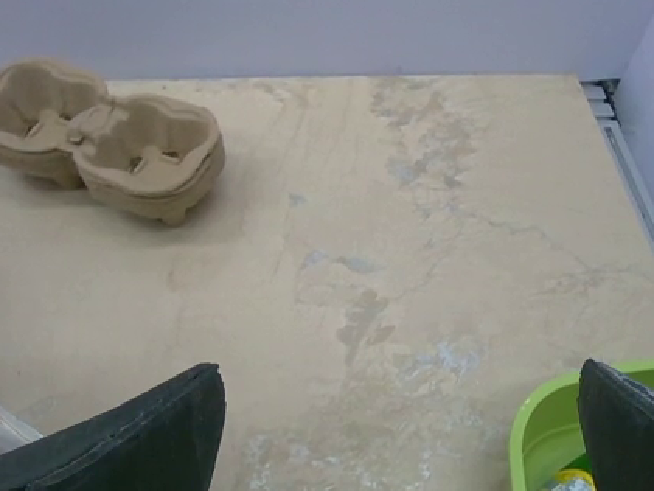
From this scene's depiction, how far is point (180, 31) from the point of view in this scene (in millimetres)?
664

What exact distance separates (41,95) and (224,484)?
39.6 centimetres

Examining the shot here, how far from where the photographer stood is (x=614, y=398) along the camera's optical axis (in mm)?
115

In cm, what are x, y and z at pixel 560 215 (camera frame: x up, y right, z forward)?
(3.1, 23.0, 58.5)

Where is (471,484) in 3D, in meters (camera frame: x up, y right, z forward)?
(-0.177, 0.107, 0.431)

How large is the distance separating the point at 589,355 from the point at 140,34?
21.15 inches

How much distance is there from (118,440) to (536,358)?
45.1 cm

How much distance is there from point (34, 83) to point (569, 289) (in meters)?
0.52

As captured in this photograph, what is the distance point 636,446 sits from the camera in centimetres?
10.3

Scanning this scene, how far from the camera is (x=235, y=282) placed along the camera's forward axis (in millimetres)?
543

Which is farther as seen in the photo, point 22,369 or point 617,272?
point 617,272

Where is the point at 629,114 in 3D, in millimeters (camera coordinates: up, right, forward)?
(158, 361, 705)

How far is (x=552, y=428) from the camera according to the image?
0.43m

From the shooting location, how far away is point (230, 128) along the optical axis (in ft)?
2.16

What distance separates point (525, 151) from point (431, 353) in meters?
0.27

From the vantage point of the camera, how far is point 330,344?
50.4 cm

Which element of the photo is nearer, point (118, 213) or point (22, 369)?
point (22, 369)

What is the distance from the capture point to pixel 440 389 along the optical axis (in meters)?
0.48

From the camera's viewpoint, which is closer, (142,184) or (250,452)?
(250,452)

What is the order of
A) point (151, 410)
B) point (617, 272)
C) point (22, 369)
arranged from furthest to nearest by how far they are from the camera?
point (617, 272)
point (22, 369)
point (151, 410)

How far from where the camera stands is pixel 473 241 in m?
0.57

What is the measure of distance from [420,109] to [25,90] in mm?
380

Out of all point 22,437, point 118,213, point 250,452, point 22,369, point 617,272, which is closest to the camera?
point 22,437
